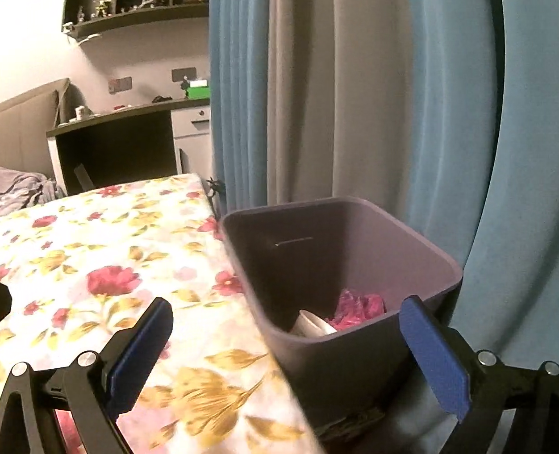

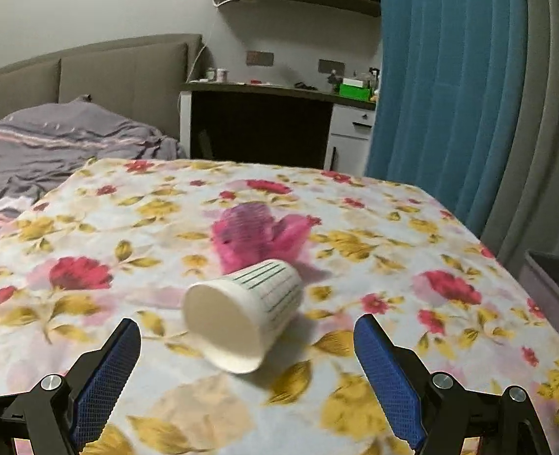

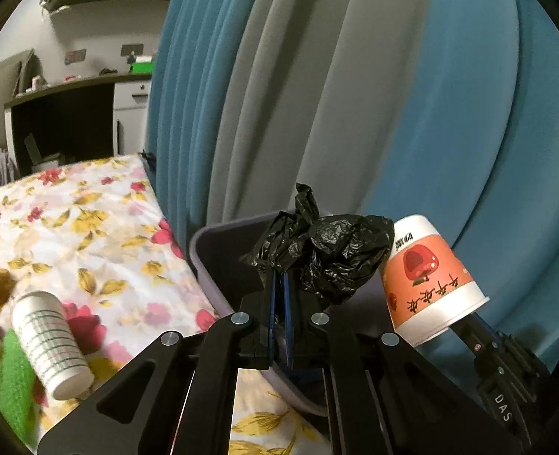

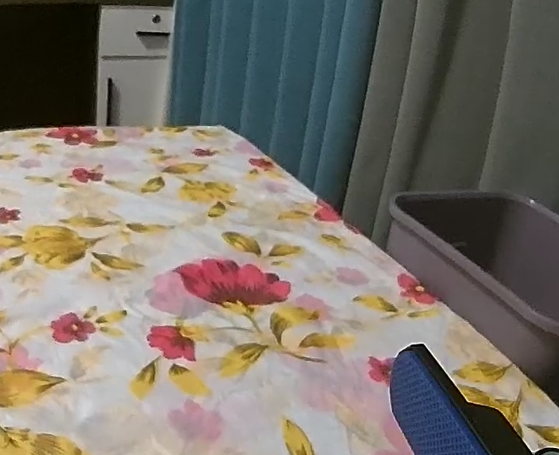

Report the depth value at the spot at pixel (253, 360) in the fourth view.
Roughly 33.0 cm from the viewpoint.
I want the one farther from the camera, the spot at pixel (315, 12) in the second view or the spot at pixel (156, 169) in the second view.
Probably the spot at pixel (315, 12) in the second view.
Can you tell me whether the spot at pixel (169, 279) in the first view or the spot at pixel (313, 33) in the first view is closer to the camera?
The spot at pixel (169, 279) in the first view is in front.
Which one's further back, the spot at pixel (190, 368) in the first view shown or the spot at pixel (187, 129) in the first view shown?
The spot at pixel (187, 129) in the first view shown.
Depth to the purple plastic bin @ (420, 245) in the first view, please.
Close to 31.4 cm.
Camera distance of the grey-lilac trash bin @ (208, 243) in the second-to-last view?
Depth: 24.6 cm.
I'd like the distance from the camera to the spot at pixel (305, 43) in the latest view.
85.6 cm from the camera.
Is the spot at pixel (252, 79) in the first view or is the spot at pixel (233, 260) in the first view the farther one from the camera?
The spot at pixel (252, 79) in the first view, I'd say.
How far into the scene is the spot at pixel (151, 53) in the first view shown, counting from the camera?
I'd say 147.1 cm.
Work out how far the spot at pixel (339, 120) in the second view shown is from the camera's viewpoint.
About 136.0 cm.
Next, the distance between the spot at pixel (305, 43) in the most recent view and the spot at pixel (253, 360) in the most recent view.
Roughly 65.9 cm in a straight line.
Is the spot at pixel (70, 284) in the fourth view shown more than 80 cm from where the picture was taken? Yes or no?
No
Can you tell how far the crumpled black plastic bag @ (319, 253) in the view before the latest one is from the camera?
12.2 cm from the camera.
